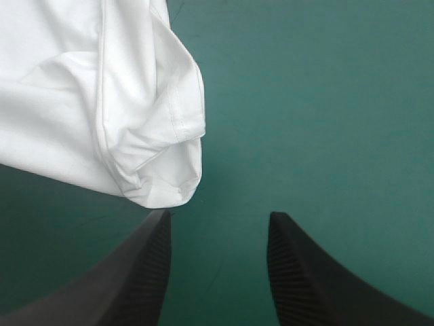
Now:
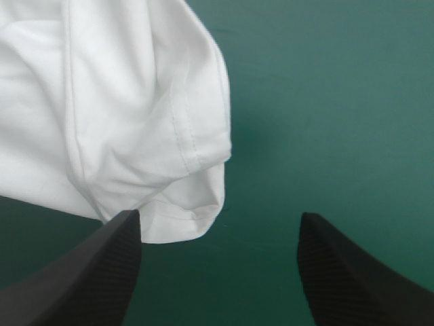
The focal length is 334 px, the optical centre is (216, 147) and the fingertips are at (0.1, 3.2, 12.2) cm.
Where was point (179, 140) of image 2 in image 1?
[172, 118]
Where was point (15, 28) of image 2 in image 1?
[66, 55]
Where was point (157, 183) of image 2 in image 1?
[157, 146]
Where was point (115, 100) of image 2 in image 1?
[129, 101]
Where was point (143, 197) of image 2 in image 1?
[147, 158]
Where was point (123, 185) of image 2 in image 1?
[134, 148]
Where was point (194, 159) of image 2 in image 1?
[182, 131]
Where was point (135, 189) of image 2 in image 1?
[142, 151]
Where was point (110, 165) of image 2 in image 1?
[126, 137]
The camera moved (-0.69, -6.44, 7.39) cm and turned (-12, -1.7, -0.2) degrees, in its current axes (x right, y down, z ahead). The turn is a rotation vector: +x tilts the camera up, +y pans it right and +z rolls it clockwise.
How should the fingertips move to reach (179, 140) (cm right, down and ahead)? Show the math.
Same point in image 1: (172, 118)
Lens distortion: small
With the camera's turn undone = (172, 118) rotated by (12, 1.7, 0.2) degrees = (181, 45)
Shift in y = 45 - 140 = -95 px
Pixels from centre = 45 - 147 = -102 px
Depth = (focal length * move down - pixels from centre * move ahead) / shift = (334 * (-6.44) - (-102) * 7.39) / (-95) = (-2150.96 - (-753.78)) / (-95) = -1397.18 / (-95) = 14.7 cm
Right of the camera = (x - centre x) * depth / focal length = (179 - 216) * 14.7 / 334 = -1.6 cm
Down from the camera = (y - centre y) * depth / focal length = (140 - 147) * 14.7 / 334 = -0.3 cm
Offset = (right, down, depth) - fingertips = (-1.6, -0.3, 14.7) - (0.1, 3.2, 12.2) = (-1.7, -3.5, 2.5) cm
Between the fingers? no
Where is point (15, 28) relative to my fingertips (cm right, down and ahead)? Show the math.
Same point in image 1: (66, 55)
Lens distortion: small
With the camera's turn undone = (66, 55) rotated by (12, 1.7, 0.2) degrees = (66, -25)
Shift in y = -25 - 28 = -53 px
Pixels from centre = -25 - 147 = -172 px
Depth = (focal length * move down - pixels from centre * move ahead) / shift = (334 * (-6.44) - (-172) * 7.39) / (-53) = (-2150.96 - (-1271.08)) / (-53) = -879.88 / (-53) = 16.6 cm
Right of the camera: about -9.8 cm
Down from the camera: about -5.8 cm
Offset = (right, down, depth) - fingertips = (-9.8, -5.8, 16.6) - (0.1, 3.2, 12.2) = (-9.9, -9.0, 4.4) cm
Between the fingers? no
